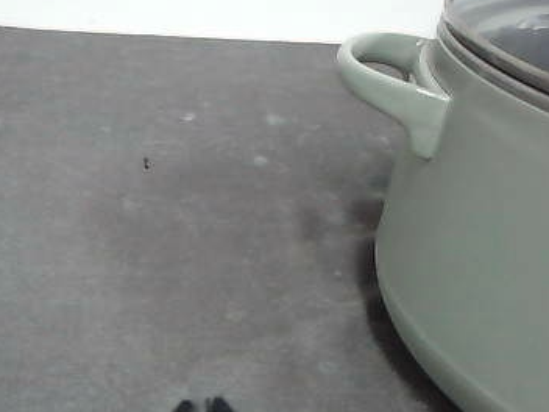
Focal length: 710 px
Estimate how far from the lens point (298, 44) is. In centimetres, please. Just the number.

74.1

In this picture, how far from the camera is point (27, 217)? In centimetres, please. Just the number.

39.6

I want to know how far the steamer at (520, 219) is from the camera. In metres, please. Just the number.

0.230

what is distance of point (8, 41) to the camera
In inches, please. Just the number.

26.3

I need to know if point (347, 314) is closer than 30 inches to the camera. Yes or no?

Yes

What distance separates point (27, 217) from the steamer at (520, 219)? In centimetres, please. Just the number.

27.4

